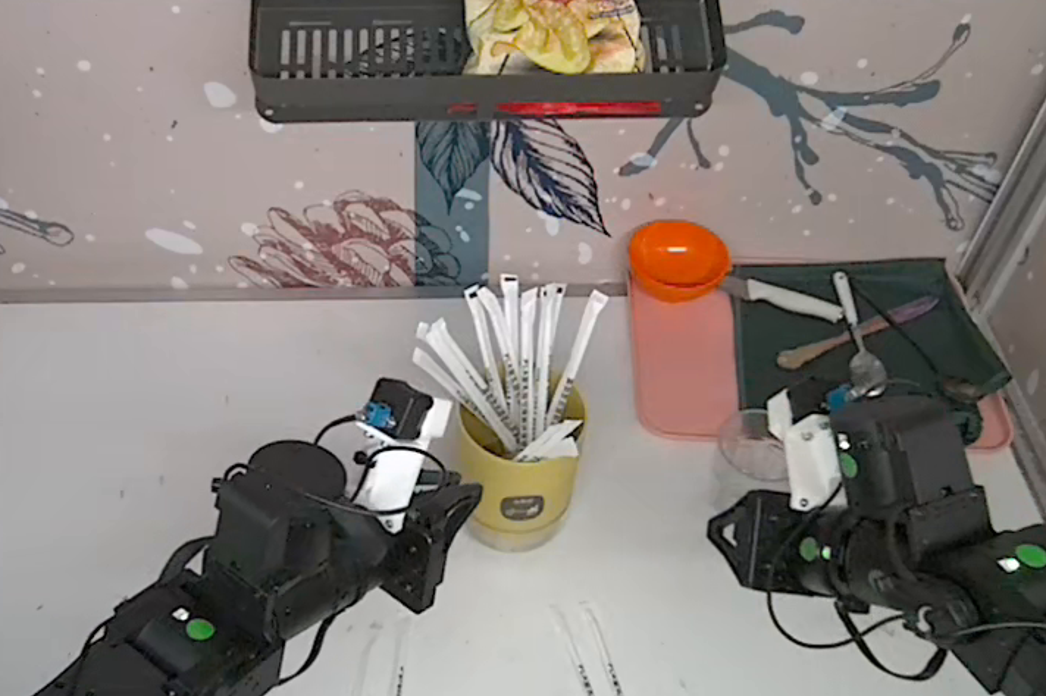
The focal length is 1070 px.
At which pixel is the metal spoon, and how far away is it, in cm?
(868, 376), 114.6 cm
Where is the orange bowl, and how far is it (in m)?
(669, 260), 1.214 m
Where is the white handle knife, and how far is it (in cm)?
(755, 288), 121.7 cm
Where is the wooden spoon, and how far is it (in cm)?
(789, 361), 115.2 cm
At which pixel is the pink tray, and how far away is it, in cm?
(685, 356), 116.4 cm
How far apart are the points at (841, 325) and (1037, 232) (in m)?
0.230
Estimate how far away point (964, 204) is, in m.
1.218
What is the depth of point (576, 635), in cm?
95.9
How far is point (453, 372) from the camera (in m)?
0.913
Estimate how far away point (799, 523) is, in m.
0.699
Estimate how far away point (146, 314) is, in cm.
124.1
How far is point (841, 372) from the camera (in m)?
1.146
